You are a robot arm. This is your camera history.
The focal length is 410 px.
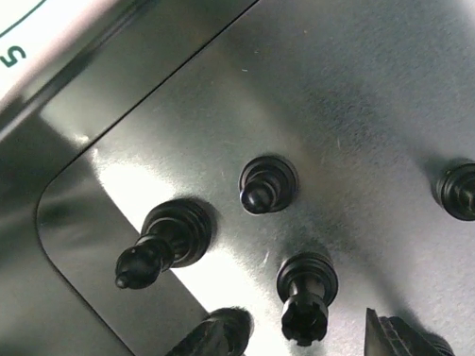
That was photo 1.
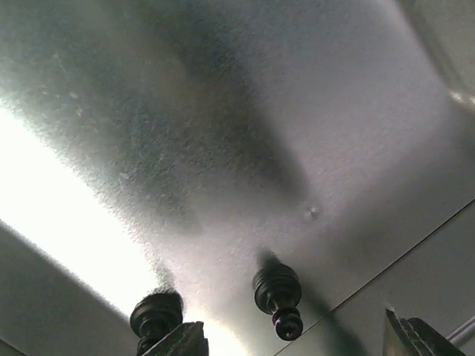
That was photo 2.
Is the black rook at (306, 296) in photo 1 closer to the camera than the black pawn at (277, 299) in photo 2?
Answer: yes
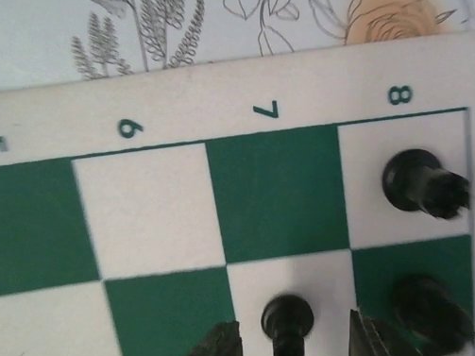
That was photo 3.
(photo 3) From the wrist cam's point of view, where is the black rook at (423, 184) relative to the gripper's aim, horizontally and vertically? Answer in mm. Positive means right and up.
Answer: 27, 34
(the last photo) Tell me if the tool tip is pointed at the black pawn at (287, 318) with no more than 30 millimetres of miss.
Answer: yes
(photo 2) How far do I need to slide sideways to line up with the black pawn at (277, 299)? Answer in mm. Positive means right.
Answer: -9
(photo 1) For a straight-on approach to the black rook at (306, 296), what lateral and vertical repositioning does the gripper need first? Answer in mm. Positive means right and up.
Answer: 0, 5
